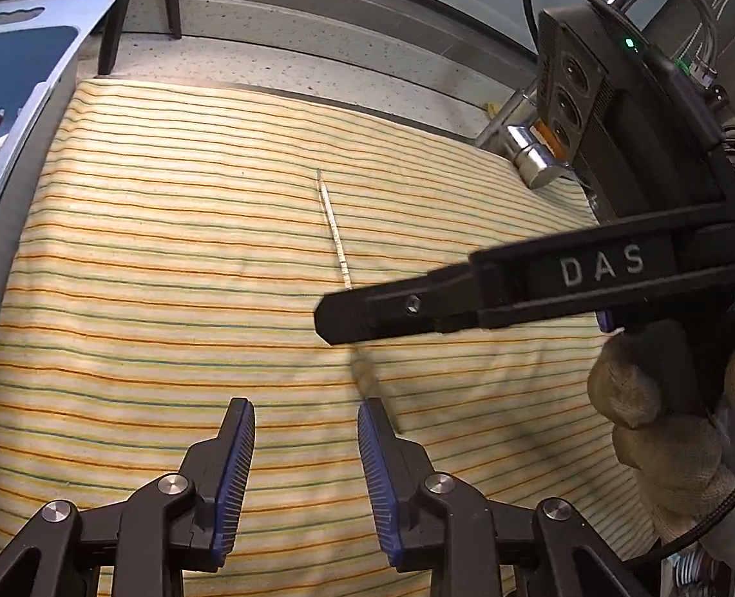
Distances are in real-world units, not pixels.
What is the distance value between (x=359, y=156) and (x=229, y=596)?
27.7 cm

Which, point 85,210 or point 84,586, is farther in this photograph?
point 85,210

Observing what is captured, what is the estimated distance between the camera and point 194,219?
0.192 metres

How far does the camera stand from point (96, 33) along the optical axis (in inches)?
10.82

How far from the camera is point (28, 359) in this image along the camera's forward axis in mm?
122

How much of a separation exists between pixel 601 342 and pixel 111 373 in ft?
1.189

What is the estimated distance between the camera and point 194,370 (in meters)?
0.159

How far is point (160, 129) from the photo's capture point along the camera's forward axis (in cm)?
20.8

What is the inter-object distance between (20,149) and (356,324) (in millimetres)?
165

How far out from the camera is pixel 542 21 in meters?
0.107

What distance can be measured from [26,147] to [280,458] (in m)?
0.195

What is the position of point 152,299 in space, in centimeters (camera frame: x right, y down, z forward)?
(-9.9, 0.0, 16.4)

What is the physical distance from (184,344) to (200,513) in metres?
0.108

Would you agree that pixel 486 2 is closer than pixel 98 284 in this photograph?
No

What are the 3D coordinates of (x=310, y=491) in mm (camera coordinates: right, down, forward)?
(-23, 84, 157)

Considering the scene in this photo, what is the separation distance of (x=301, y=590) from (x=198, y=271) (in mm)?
157

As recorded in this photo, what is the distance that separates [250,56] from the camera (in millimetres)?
348

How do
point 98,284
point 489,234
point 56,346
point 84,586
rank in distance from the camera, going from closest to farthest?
1. point 84,586
2. point 56,346
3. point 98,284
4. point 489,234

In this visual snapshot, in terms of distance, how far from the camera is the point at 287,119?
0.258 m

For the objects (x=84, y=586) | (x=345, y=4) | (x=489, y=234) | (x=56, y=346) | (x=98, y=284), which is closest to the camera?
(x=84, y=586)

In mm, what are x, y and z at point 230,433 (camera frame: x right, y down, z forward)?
(-35, 36, 96)

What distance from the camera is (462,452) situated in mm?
200
